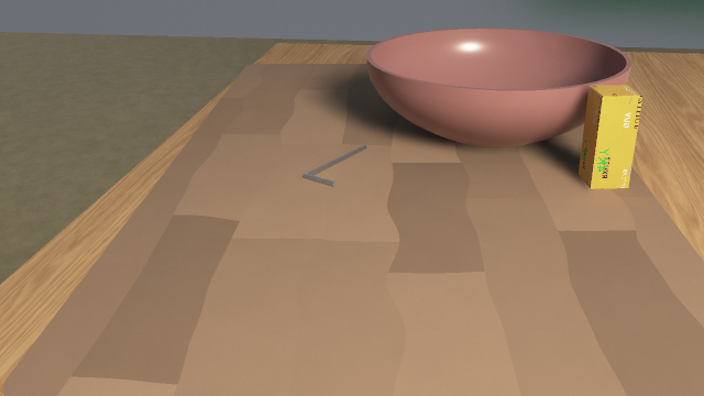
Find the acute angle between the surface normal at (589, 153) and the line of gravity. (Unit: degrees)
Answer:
90°
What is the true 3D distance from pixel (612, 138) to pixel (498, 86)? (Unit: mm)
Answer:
223 mm
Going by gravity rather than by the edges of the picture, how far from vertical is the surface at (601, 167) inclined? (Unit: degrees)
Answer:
0°
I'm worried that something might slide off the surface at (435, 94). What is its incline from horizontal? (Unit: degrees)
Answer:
84°
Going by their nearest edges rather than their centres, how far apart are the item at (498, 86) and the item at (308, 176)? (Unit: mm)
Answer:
40 mm
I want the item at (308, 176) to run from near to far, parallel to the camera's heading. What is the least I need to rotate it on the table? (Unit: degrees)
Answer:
37°
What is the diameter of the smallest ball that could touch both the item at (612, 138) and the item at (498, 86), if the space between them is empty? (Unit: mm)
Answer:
5 mm
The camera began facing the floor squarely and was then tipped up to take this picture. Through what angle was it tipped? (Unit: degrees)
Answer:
65°
